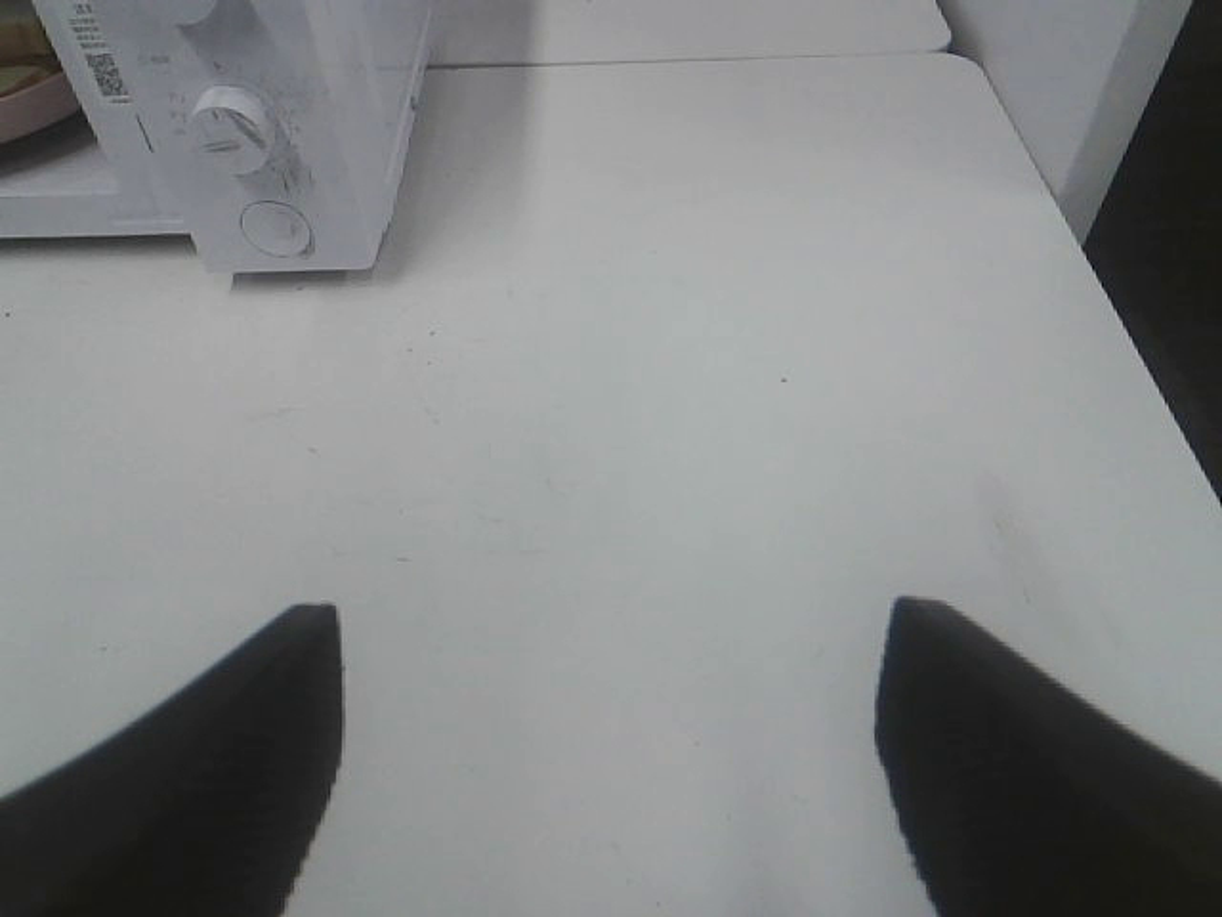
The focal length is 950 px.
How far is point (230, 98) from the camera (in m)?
0.436
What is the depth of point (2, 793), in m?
0.356
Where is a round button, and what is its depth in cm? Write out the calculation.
Pixel: (277, 230)
Endpoints: (243, 229), (310, 229)
Size in pixels = 310 − 243 = 67 px
True size ≈ 3.4 cm
Distance from the camera = focal length × true size / size in pixels = 950 × 3.4 / 67 = 48.2 cm
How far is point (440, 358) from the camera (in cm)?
50.0
